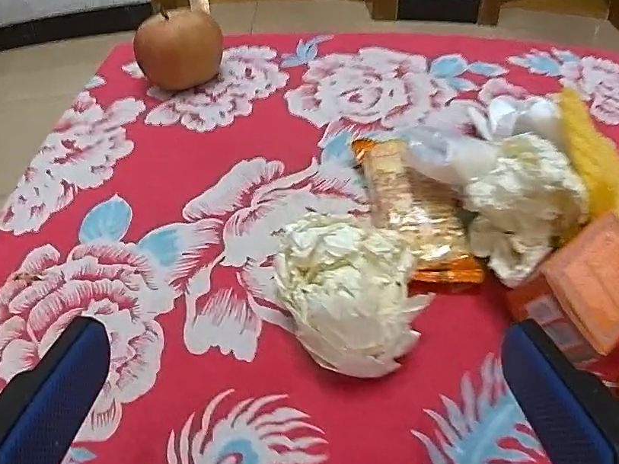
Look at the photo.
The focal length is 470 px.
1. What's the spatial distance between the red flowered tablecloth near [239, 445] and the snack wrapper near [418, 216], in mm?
136 millimeters
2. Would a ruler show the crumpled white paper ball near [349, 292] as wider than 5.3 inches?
nope
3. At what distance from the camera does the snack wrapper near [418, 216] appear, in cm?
22.9 centimeters
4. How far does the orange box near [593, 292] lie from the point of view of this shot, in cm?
15.4 centimeters
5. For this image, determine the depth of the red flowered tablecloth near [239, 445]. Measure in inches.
6.4 inches
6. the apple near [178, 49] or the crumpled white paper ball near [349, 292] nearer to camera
the crumpled white paper ball
